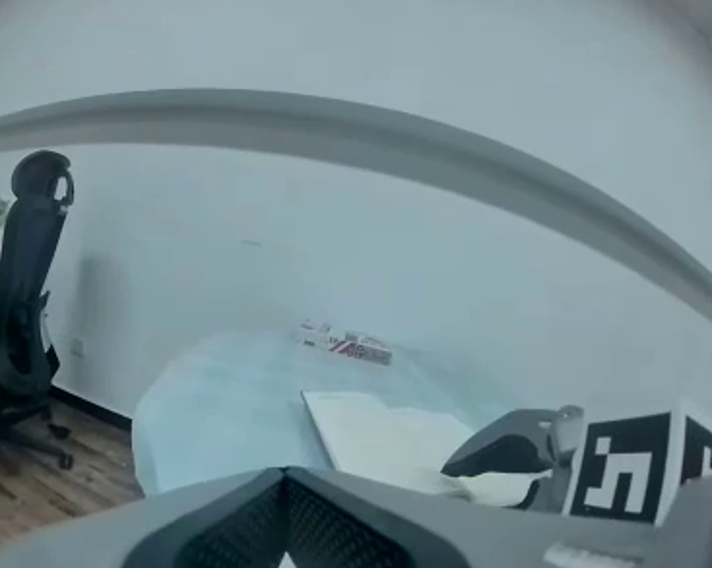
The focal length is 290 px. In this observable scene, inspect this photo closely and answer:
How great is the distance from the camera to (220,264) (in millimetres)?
1035

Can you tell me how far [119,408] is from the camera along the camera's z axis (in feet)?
3.260

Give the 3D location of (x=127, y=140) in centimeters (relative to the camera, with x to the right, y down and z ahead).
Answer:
(-94.3, -68.5, 98.9)

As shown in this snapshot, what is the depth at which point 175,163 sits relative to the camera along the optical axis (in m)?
1.014

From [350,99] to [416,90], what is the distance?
218 mm

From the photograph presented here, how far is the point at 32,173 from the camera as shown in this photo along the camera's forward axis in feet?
1.767

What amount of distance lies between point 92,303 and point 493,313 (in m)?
1.710

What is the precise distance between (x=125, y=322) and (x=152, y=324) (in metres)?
0.148

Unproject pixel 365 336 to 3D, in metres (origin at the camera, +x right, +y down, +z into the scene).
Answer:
(0.032, 0.155, 0.880)

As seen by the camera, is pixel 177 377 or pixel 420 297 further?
pixel 420 297

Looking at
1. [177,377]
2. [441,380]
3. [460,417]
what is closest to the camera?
[177,377]

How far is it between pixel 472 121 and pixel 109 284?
1534 millimetres

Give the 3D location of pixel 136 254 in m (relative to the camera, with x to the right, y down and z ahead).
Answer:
(-0.892, -0.154, 1.001)

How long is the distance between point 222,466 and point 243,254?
3.010 ft

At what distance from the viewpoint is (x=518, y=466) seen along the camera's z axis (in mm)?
219

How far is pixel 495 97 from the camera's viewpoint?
0.948 m

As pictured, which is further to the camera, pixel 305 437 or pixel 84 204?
pixel 84 204

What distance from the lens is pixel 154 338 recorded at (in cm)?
101.0

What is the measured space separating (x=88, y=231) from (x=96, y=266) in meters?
0.174

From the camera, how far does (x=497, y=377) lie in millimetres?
1131

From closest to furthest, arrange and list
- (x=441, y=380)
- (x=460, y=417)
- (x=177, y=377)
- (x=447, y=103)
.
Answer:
(x=177, y=377) < (x=460, y=417) < (x=441, y=380) < (x=447, y=103)

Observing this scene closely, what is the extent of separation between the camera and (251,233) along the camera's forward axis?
1.045m

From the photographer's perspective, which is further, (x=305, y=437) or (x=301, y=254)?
(x=301, y=254)
